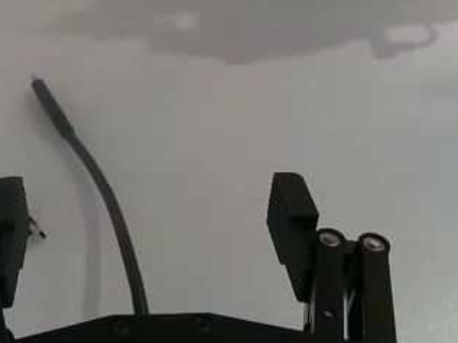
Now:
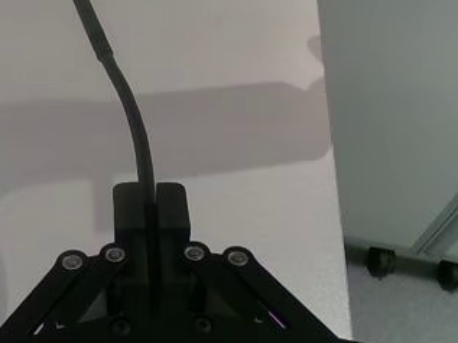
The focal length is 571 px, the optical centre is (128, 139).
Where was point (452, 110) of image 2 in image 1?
out of view
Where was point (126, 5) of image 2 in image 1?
out of view
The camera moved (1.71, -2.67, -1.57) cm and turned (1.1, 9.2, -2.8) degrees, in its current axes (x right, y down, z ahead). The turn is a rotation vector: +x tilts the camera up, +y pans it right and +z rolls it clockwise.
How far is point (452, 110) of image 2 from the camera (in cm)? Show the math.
Match in image 1: out of view, so can't triangulate
Depth by eye ≈ 104.9 cm
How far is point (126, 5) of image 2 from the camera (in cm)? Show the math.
Match in image 1: out of view, so can't triangulate
Depth by eye ≈ 39.9 cm
